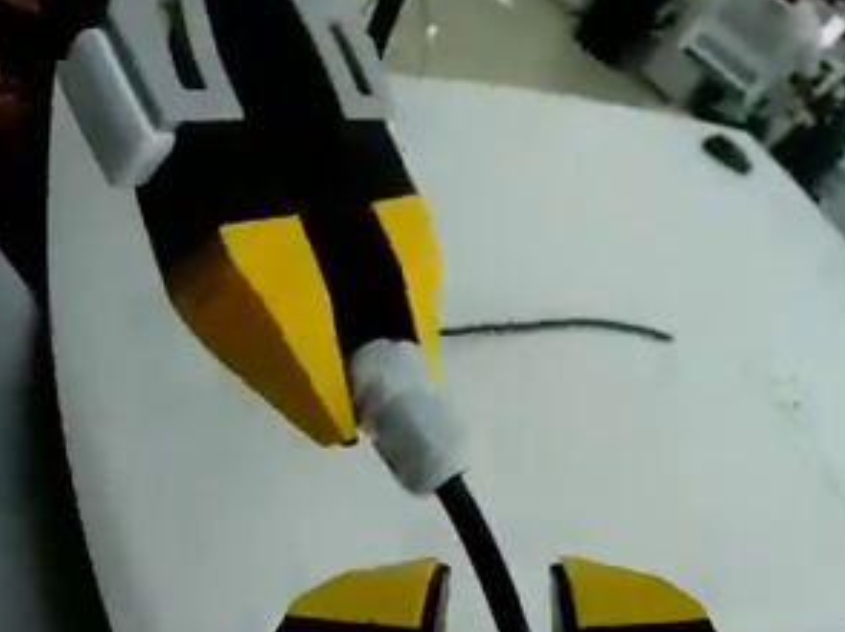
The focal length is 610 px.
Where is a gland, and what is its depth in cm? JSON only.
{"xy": [400, 409], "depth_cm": 11.6}
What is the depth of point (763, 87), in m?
2.721
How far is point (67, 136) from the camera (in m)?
0.382
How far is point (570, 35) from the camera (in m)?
3.600
